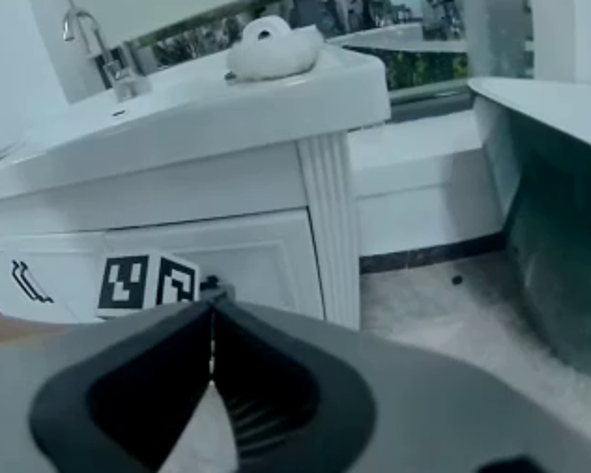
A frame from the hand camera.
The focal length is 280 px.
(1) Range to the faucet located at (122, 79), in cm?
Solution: 53.2
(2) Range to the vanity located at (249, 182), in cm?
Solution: 28.1
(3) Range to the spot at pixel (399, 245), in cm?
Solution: 101.0
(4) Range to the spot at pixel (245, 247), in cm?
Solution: 33.6
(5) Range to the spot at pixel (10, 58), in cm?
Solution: 47.9
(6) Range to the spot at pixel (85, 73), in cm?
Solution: 66.7
